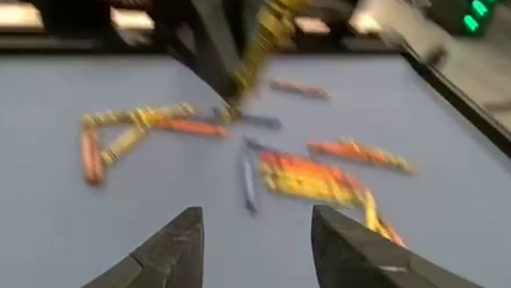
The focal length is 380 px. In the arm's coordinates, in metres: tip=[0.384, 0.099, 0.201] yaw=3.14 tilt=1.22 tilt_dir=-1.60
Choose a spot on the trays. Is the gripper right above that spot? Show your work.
Trays: at (317, 173)
Spot straight below the gripper: below the picture
Gap right in the picture ≈ 0.114 m
Gap up in the picture ≈ 0.245 m
Picture right, in the arm's axes = (cos(yaw), sin(yaw)) = (cos(3.14), sin(3.14)) = (-1.000, 0.002)
Picture up, in the arm's axes = (-sin(yaw), cos(yaw)) = (-0.002, -1.000)
Move = gap right * picture right + gap up * picture up = 0.114 * (-1.000, 0.002) + 0.245 * (-0.002, -1.000) = (-0.114, -0.245) m
Goal = tip + move = (0.384, 0.099) + (-0.114, -0.245) = (0.270, -0.146) m
Distance to move = sqrt((-0.114)^2 + (-0.245)^2) = 0.270 m
Lined up (within 0.02 m)? 0.270 >= 0.02, so no
